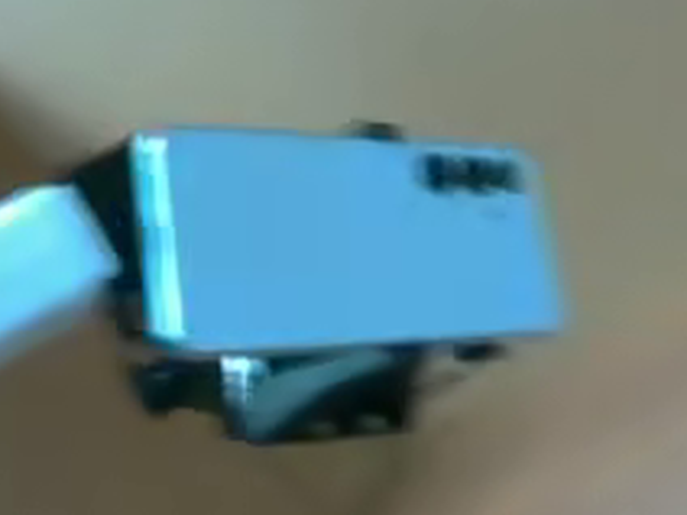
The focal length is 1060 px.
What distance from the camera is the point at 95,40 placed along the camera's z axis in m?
1.015

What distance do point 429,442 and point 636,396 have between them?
0.374 metres

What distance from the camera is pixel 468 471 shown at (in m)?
0.953

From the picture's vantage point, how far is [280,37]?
87.5cm

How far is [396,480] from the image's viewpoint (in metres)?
1.103

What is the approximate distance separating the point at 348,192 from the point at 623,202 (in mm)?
509

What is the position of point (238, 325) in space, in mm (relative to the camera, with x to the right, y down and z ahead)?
(-30, 19, 307)

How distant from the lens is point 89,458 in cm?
104.7

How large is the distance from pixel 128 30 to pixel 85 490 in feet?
1.442

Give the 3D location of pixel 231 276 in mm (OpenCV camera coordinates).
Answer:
(-33, 5, 311)

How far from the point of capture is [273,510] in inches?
43.93

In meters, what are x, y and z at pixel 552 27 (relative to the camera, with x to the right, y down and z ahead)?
(0.147, -0.162, 0.725)

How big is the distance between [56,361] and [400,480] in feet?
1.198

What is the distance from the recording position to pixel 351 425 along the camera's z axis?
0.397 meters

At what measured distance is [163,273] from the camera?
306 millimetres

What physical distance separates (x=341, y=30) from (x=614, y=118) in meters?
0.227

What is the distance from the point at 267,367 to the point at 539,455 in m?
0.512

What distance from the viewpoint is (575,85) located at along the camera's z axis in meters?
0.750
